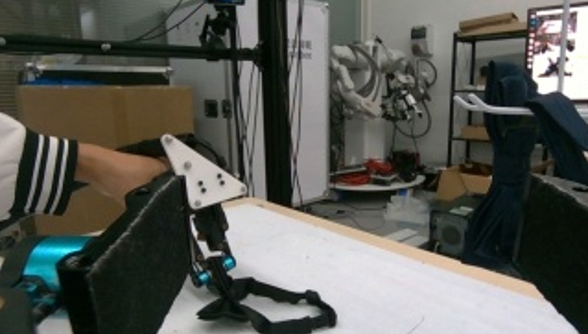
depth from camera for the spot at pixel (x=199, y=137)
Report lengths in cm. ~261.6 cm.
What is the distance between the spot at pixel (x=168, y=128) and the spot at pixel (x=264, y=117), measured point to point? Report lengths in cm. ~71.1 cm.
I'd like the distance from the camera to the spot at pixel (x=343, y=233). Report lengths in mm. ~663 mm.
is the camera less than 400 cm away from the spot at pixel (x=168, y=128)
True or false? True.
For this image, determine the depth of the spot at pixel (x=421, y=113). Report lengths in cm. ~321.5 cm.
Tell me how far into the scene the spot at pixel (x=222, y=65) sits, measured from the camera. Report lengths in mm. ~2369 mm.
